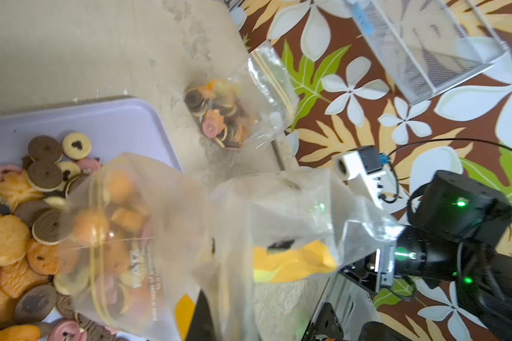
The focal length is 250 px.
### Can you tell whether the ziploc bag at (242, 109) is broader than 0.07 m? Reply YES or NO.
YES

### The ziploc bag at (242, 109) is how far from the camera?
0.417 m

